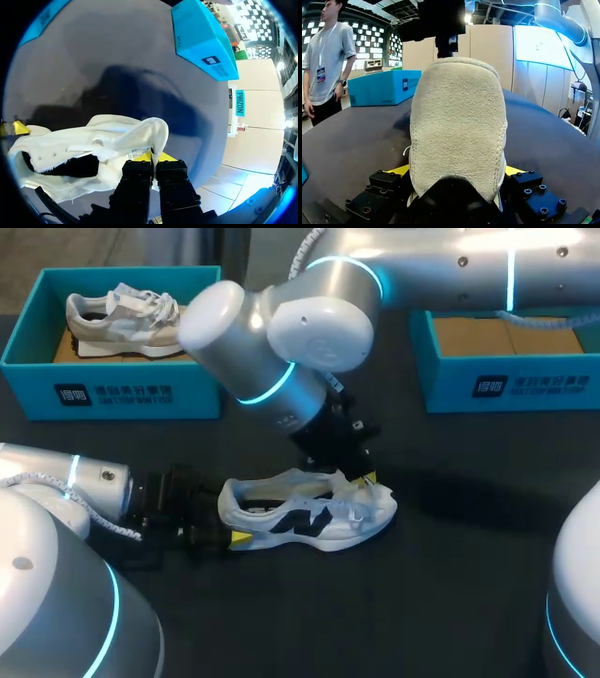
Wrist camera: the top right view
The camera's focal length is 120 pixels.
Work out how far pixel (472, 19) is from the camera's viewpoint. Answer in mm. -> 4786 mm
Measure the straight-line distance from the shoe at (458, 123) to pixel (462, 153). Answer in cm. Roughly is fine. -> 2 cm
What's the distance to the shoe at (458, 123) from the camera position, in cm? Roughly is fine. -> 8 cm
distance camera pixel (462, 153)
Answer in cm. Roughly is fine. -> 8 cm
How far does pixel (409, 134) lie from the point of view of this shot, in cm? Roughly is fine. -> 24 cm
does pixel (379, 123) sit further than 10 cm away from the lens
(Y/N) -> Y
